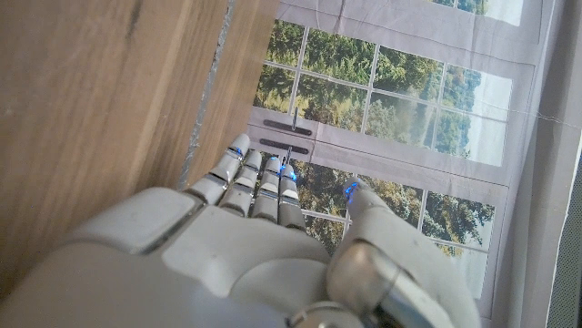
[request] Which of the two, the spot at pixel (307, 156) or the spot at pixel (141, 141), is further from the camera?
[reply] The spot at pixel (307, 156)
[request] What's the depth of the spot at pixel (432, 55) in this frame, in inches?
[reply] ~22 inches
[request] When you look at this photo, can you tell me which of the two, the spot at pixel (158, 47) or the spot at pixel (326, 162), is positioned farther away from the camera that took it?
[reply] The spot at pixel (326, 162)
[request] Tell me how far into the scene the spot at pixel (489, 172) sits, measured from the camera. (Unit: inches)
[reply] ~21 inches
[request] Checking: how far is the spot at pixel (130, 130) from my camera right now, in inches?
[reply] ~5 inches
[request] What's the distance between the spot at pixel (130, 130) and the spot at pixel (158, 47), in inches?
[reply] ~2 inches
